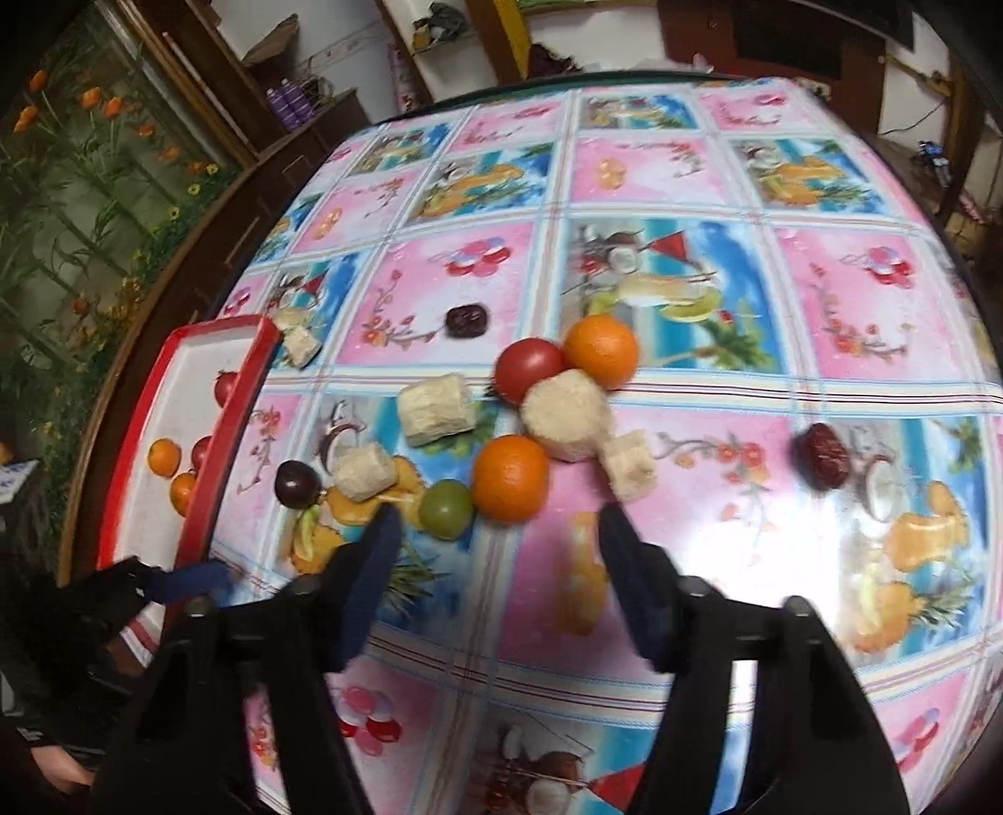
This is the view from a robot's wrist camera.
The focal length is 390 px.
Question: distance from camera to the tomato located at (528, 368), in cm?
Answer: Maybe 16.5 cm.

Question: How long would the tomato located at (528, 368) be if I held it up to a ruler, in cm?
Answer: 3.4 cm end to end.

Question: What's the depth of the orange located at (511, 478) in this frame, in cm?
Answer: Roughly 14.1 cm from the viewpoint.

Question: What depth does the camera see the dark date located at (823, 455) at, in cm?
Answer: 11.6 cm or so.

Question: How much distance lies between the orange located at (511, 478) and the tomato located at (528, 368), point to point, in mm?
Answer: I get 50 mm.

